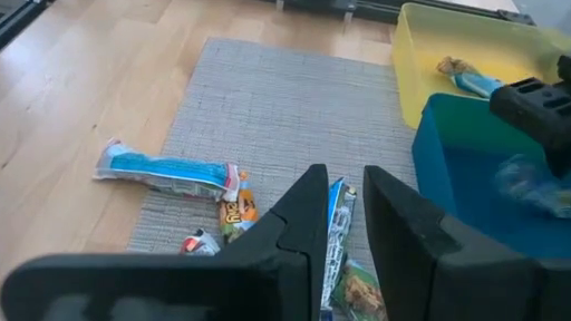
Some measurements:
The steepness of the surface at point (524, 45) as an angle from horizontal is 80 deg.
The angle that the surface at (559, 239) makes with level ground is 1 deg.
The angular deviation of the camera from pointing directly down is 38 deg.
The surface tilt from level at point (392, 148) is 0 deg.
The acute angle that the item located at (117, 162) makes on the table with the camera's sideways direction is 12 deg.
